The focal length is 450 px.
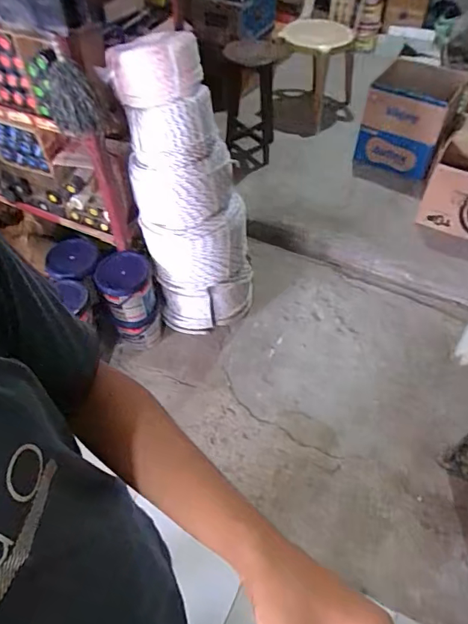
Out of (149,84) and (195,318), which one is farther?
(195,318)

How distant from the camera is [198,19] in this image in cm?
245.0

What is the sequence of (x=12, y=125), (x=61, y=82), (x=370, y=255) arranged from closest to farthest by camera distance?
(x=61, y=82) → (x=12, y=125) → (x=370, y=255)

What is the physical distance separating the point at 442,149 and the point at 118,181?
5.148 feet

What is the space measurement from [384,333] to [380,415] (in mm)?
340

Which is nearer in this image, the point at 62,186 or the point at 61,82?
the point at 61,82

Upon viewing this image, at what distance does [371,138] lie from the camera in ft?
7.59

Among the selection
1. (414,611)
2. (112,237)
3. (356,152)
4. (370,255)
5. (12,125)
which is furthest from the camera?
(356,152)

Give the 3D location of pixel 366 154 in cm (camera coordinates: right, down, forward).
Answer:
(70.2, -83.3, 237.3)

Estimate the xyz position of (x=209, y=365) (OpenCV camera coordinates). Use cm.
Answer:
(-9.4, 20.3, 168.9)

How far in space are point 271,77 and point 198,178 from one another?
1552mm

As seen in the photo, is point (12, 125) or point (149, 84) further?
point (12, 125)

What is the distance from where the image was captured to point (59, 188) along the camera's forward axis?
5.009ft

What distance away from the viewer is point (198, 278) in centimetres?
155.8

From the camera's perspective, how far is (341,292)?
6.317 feet

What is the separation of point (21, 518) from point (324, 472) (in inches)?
52.94

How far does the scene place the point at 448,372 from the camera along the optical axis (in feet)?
5.48

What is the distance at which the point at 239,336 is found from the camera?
1786 millimetres

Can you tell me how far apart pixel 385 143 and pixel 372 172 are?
6.95 inches

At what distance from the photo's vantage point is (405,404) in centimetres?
164.1

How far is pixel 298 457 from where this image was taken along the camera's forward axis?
1.50 m

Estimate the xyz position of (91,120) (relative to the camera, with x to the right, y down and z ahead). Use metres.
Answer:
(-0.364, -0.490, 1.146)

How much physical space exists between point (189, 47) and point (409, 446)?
4.638ft
